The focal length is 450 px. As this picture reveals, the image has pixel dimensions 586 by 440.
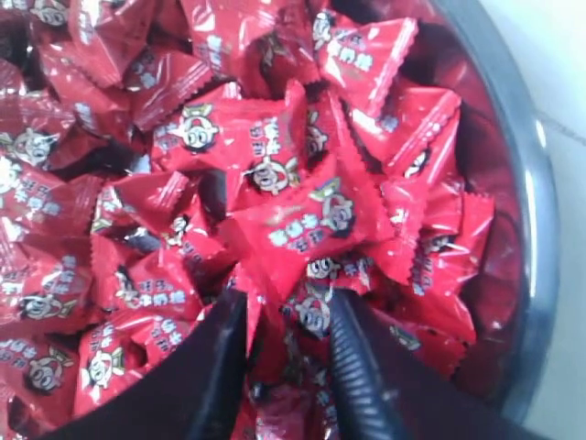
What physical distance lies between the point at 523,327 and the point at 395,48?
3.21 inches

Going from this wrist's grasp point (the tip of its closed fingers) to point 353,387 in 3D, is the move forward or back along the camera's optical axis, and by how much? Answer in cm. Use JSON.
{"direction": "back", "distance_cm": 3.1}

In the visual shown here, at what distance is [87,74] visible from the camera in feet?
0.455

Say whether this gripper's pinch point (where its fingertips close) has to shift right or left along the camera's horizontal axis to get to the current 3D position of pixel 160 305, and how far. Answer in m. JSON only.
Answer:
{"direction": "left", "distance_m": 0.042}

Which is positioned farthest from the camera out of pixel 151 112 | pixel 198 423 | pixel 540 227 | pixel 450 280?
pixel 151 112

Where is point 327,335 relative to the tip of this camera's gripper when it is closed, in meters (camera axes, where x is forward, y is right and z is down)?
(0.005, 0.010, 0.006)

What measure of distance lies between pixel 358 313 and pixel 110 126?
10.2cm

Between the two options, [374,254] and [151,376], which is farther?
[374,254]

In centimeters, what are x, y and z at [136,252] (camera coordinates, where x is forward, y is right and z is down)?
(15.0, -5.1, 1.7)

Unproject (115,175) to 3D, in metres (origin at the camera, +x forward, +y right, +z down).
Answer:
(0.170, -0.066, -0.009)

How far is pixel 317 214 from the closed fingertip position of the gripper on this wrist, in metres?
0.032

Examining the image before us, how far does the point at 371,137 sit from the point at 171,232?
0.075m

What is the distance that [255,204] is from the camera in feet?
0.455

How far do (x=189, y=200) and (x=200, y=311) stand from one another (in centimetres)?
3.9

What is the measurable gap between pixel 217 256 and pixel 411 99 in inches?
3.08

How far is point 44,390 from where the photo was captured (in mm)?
153

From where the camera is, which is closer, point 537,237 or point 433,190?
point 537,237

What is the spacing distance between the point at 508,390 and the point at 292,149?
0.280 ft

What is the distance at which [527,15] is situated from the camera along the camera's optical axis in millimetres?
143

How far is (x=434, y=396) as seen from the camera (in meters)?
0.071

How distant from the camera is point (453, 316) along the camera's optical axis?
0.133 m

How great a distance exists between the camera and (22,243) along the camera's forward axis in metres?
0.146

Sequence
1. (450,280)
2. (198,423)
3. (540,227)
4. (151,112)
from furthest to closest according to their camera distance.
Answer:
(151,112), (450,280), (540,227), (198,423)

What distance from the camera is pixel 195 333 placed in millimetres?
91

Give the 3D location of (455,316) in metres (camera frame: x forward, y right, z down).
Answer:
(0.132, 0.048, 0.034)

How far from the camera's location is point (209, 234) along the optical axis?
0.491 ft

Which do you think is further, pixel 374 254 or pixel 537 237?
pixel 374 254
